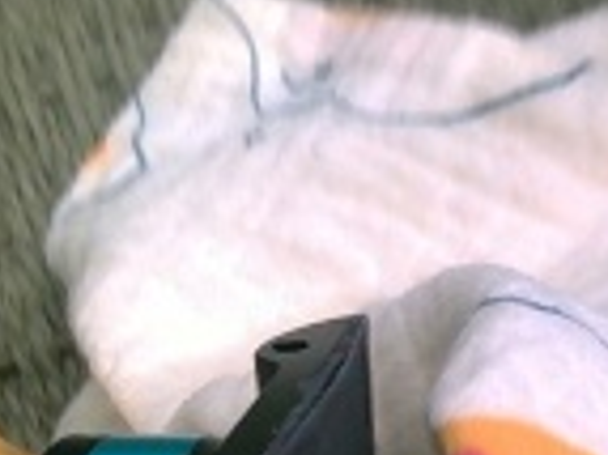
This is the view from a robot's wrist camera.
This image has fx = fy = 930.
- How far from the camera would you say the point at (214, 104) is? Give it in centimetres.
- Approx. 17.8 centimetres
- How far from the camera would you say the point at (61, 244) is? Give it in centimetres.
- Approx. 17.3 centimetres
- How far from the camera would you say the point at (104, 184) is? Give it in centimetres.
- Approx. 17.4 centimetres
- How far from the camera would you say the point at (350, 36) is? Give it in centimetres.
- Approx. 17.9 centimetres
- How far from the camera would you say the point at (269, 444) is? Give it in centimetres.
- Approx. 7.6 centimetres
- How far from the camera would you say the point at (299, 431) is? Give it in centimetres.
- Approx. 8.0 centimetres
